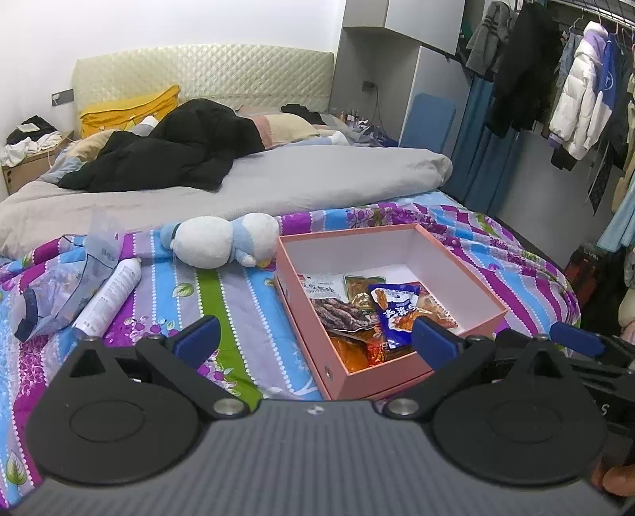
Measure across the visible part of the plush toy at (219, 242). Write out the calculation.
Actual size: about 10.1 cm
Edge pixels: (219, 217), (220, 266)
Size in the image = sqrt((220 - 219)^2 + (266 - 217)^2) = 49 px
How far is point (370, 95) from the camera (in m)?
2.174
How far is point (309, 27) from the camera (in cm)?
173.6
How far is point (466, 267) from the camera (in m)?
0.545
